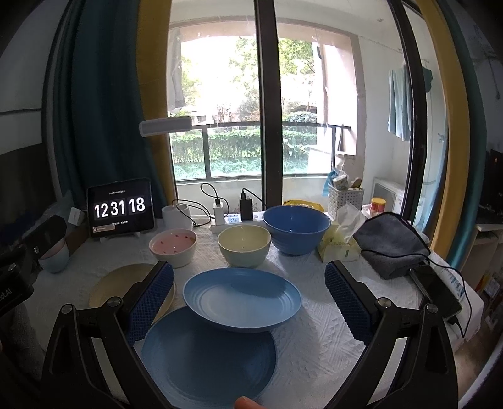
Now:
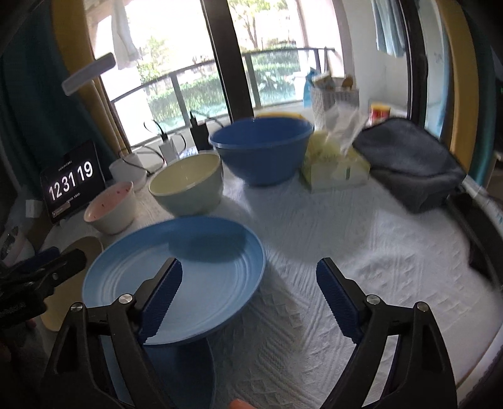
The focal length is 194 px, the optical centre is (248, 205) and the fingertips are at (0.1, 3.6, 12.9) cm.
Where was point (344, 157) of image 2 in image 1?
[346, 243]
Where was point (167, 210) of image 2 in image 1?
[224, 261]
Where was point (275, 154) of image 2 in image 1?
[306, 238]
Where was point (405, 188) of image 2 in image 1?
[381, 264]
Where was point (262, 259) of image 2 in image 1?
[299, 296]
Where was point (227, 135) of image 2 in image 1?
[273, 217]
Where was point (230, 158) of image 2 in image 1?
[275, 235]
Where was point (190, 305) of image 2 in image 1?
[254, 316]
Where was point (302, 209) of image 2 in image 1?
[317, 273]
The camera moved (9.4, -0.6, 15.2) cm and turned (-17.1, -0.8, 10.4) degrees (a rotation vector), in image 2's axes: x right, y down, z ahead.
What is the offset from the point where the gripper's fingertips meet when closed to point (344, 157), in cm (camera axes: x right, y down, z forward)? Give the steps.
In image 1: (346, 243)
Lens distortion: too large to triangulate
Depth ≈ 23.7 cm
Right of the camera ≈ 13.1 cm
Down from the camera ≈ -6.5 cm
Offset = (right, down, depth) − fingertips = (13.1, -6.5, 23.7) − (0.1, 3.6, 12.9) = (13.0, -10.1, 10.8) cm
Between the fingers? no
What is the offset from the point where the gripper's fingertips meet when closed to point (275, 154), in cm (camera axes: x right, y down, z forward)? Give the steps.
In image 1: (306, 238)
Lens distortion: too large to triangulate
Depth ≈ 23.9 cm
Right of the camera ≈ 3.3 cm
Down from the camera ≈ -6.5 cm
Offset = (right, down, depth) − fingertips = (3.3, -6.5, 23.9) − (0.1, 3.6, 12.9) = (3.2, -10.1, 11.0) cm
Between the fingers? no
